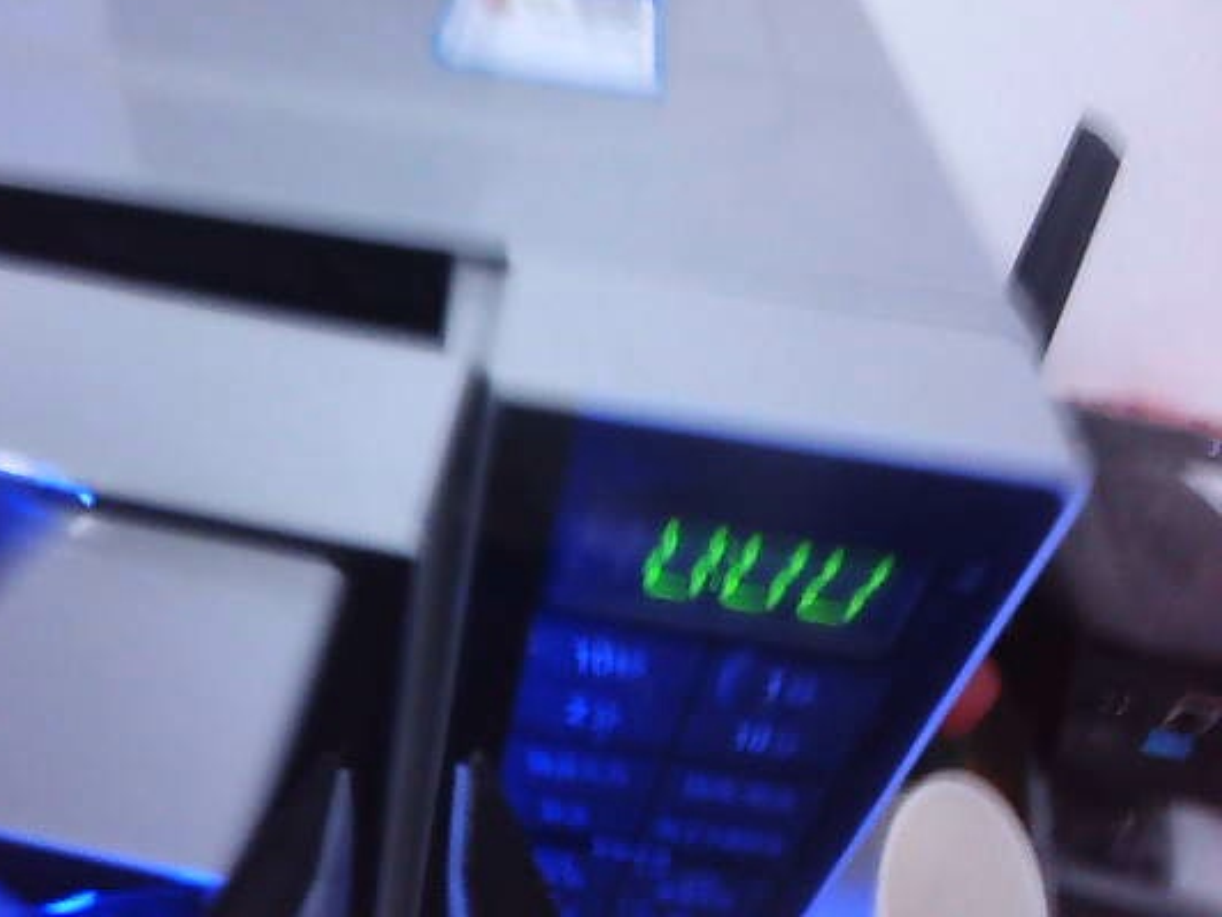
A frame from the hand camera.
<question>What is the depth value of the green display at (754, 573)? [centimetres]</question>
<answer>14.7</answer>
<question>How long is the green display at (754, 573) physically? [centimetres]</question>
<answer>3.2</answer>
